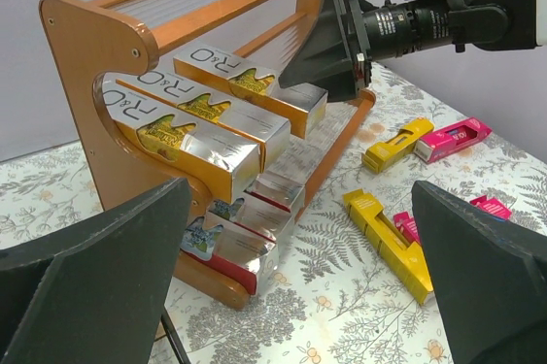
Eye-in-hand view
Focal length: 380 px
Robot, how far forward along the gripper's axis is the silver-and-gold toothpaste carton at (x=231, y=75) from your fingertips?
25.3 centimeters.
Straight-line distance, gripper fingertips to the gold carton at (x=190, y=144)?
20.8 centimeters.
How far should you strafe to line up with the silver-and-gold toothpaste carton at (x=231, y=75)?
Left 8.1 centimeters.
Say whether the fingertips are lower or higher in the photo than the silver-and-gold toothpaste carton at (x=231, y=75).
Lower.
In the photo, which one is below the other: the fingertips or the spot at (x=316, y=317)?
The spot at (x=316, y=317).
